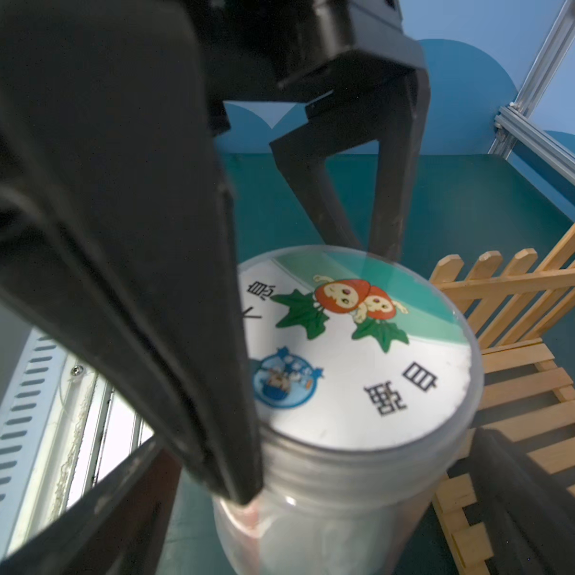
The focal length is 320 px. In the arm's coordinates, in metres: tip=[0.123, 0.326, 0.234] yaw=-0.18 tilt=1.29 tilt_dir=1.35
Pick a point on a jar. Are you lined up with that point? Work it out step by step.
Jar: pixel (366, 370)
Going straight down, the gripper lands at: (323, 453)
Error right in the image ≈ 0.006 m
Error up in the image ≈ 0.008 m
Image right, in the arm's axes = (cos(yaw), sin(yaw)) = (cos(-0.18), sin(-0.18)) = (0.984, -0.179)
Image up, in the arm's axes = (-sin(yaw), cos(yaw)) = (0.179, 0.984)
Move = error right × image right + error up × image up = 0.006 × (0.984, -0.179) + 0.008 × (0.179, 0.984) = (0.007, 0.007) m
Goal = tip + move = (0.123, 0.326) + (0.007, 0.007) = (0.130, 0.333) m
Distance to move = √(0.007² + 0.007²) = 0.010 m
Lined up (within 0.02 m)? 0.010 < 0.02, so yes
